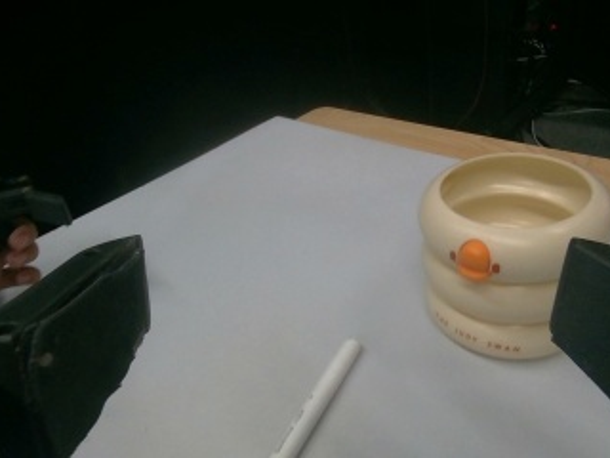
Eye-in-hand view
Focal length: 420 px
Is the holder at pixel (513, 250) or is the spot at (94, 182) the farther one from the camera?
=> The spot at (94, 182)
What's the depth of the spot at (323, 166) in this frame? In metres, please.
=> 0.52 metres
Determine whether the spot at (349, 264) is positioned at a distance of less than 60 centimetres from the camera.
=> Yes
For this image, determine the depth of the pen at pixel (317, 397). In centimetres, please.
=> 26 centimetres
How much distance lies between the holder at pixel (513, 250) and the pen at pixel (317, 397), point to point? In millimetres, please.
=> 143 millimetres
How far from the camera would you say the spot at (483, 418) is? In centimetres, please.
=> 23 centimetres
